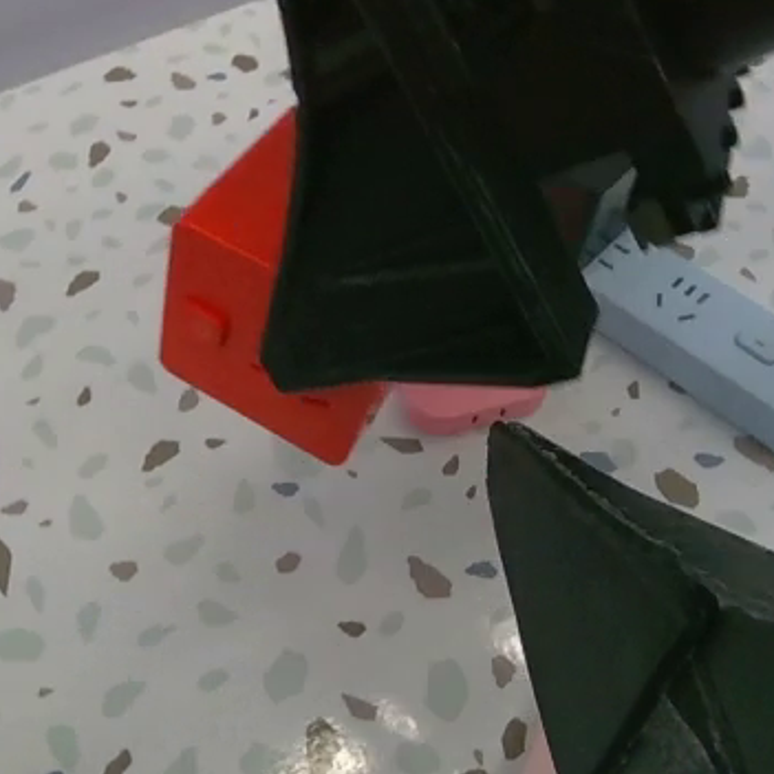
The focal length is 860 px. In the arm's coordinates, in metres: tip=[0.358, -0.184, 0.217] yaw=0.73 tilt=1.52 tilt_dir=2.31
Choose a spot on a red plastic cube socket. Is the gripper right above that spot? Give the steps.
Red plastic cube socket: pixel (228, 239)
Spot straight below the gripper: (301, 727)
Offset right in the image ≈ -0.005 m
Offset up in the image ≈ 0.058 m
Image right, in the arm's axes = (cos(yaw), sin(yaw)) = (cos(0.73), sin(0.73)) = (0.745, 0.667)
Image up, in the arm's axes = (-sin(yaw), cos(yaw)) = (-0.667, 0.745)
Move = offset right * image right + offset up * image up = -0.005 * (0.745, 0.667) + 0.058 * (-0.667, 0.745) = (-0.042, 0.040) m
Target = tip + move = (0.358, -0.184) + (-0.042, 0.040) = (0.316, -0.144) m
Distance to move = sqrt((-0.042)^2 + 0.040^2) = 0.058 m
Lined up (within 0.02 m)? 0.058 >= 0.02, so no
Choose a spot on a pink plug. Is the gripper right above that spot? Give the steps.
Pink plug: pixel (437, 409)
Spot straight below the gripper: (301, 727)
Offset right in the image ≈ 0.061 m
Offset up in the image ≈ 0.119 m
Image right, in the arm's axes = (cos(yaw), sin(yaw)) = (cos(0.73), sin(0.73)) = (0.745, 0.667)
Image up, in the arm's axes = (-sin(yaw), cos(yaw)) = (-0.667, 0.745)
Move = offset right * image right + offset up * image up = 0.061 * (0.745, 0.667) + 0.119 * (-0.667, 0.745) = (-0.034, 0.129) m
Target = tip + move = (0.358, -0.184) + (-0.034, 0.129) = (0.324, -0.055) m
Distance to move = sqrt((-0.034)^2 + 0.129^2) = 0.133 m
Lined up (within 0.02 m)? 0.133 >= 0.02, so no
